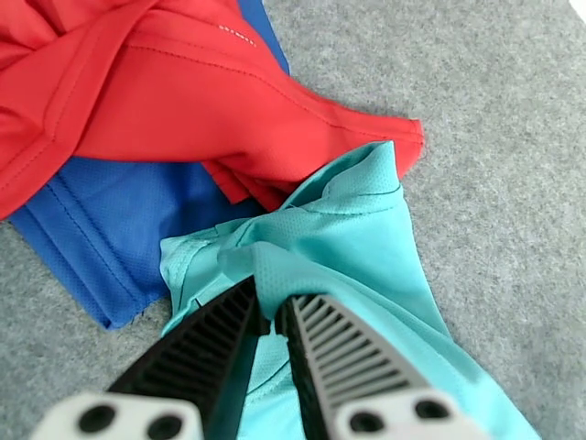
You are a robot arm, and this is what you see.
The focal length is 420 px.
**Question:** Which one is closer to the lens, point [568, 269] or the red shirt at [184, 100], in this image?
**Answer:** Should be the red shirt at [184, 100].

**Question:** Distance of point [22, 137] from camera < 0.08 meters?
**Answer:** No

**Question:** depth of point [201, 27]
(Unit: metres)
**Answer:** Maybe 0.165 meters.

**Question:** From this vantage point, how far off is point [548, 299]? (Unit: metres)
**Answer:** Point [548, 299] sits about 0.257 meters away.

**Question:** From this vantage point, how far off is point [96, 400]? (Unit: metres)
**Answer:** Around 0.073 meters.

**Question:** For this image, determine the depth of point [61, 95]. (Unit: metres)
**Answer:** Point [61, 95] sits about 0.159 meters away.

